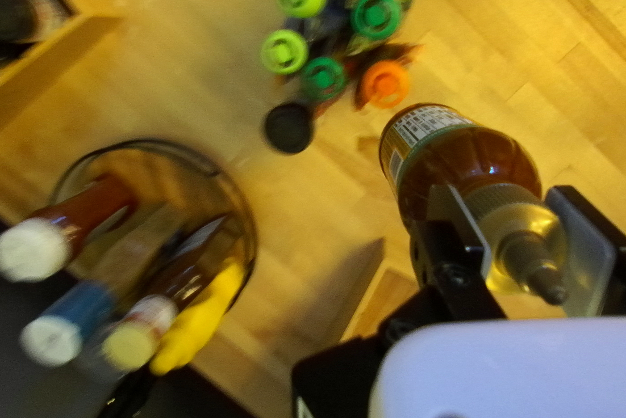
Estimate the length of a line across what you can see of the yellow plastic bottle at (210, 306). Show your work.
Real span ≈ 14.8 cm
Opposite edges: (153, 374), (244, 268)
Span in the image = √((244 − 153)² + (374 − 268)²) = 140 px
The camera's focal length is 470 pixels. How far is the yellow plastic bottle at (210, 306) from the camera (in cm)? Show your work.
Distance = focal length × real span / span in the image = 470 × 14.8 / 140 = 49.7 cm
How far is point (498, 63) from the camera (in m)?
0.46
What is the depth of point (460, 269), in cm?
11.7
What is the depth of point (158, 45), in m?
0.50
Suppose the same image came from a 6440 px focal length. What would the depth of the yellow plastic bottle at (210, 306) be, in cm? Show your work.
Distance = focal length × real span / span in the image = 6440 × 14.8 / 140 = 680.8 cm
